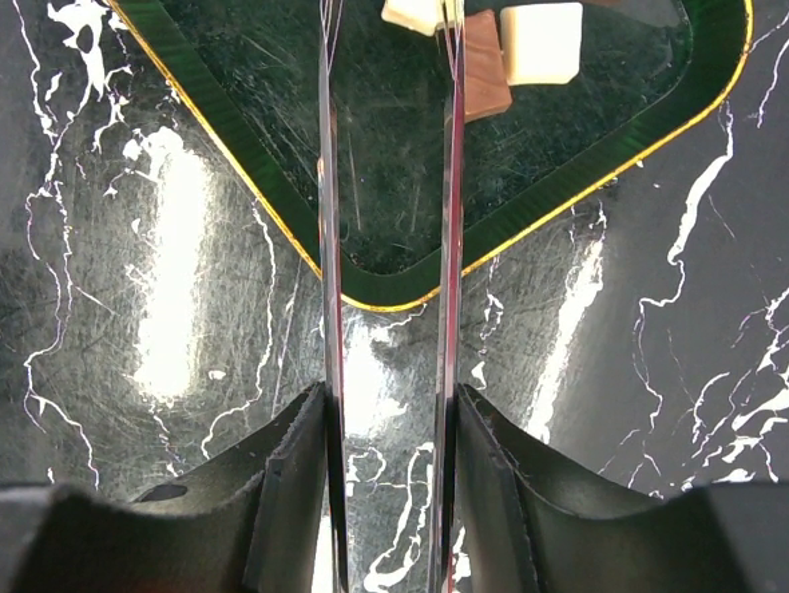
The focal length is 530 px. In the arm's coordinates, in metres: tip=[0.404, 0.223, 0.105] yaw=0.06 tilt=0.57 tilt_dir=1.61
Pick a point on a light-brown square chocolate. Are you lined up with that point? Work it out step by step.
Light-brown square chocolate: pixel (484, 75)
Going straight down, the gripper lands at: (388, 308)
Gap right in the image ~ 0.036 m
Gap up in the image ~ 0.093 m
Image right, in the arm's axes = (cos(yaw), sin(yaw)) = (cos(0.06), sin(0.06)) = (0.998, 0.060)
Image up, in the arm's axes = (-sin(yaw), cos(yaw)) = (-0.060, 0.998)
Move = gap right * image right + gap up * image up = 0.036 * (0.998, 0.060) + 0.093 * (-0.060, 0.998) = (0.030, 0.095) m
New position = tip + move = (0.404, 0.223) + (0.030, 0.095) = (0.434, 0.318) m
Distance to move = sqrt(0.030**2 + 0.095**2) = 0.100 m
Lined up (within 0.02 m)? 0.100 >= 0.02, so no
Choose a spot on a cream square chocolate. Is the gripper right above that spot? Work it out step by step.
Cream square chocolate: pixel (544, 40)
Going straight down, the gripper lands at: (388, 308)
Gap right in the image ~ 0.057 m
Gap up in the image ~ 0.105 m
Image right, in the arm's axes = (cos(yaw), sin(yaw)) = (cos(0.06), sin(0.06)) = (0.998, 0.060)
Image up, in the arm's axes = (-sin(yaw), cos(yaw)) = (-0.060, 0.998)
Move = gap right * image right + gap up * image up = 0.057 * (0.998, 0.060) + 0.105 * (-0.060, 0.998) = (0.051, 0.108) m
New position = tip + move = (0.404, 0.223) + (0.051, 0.108) = (0.455, 0.331) m
Distance to move = sqrt(0.051**2 + 0.108**2) = 0.119 m
Lined up (within 0.02 m)? 0.119 >= 0.02, so no
